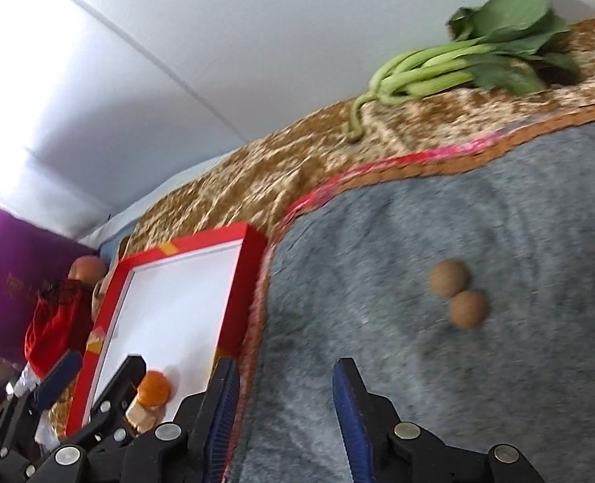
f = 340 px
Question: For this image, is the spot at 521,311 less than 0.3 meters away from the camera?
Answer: Yep

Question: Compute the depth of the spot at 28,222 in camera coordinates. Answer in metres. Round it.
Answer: 0.54 meters

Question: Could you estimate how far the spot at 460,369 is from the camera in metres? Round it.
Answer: 0.16 meters

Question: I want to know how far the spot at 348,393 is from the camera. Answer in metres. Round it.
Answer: 0.09 meters

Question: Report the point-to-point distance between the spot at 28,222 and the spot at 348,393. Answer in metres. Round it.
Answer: 0.72 meters

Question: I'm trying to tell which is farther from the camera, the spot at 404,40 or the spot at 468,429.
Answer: The spot at 404,40

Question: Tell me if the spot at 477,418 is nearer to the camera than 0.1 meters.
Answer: Nope

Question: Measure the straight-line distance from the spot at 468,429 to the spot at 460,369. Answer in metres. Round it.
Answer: 0.03 meters

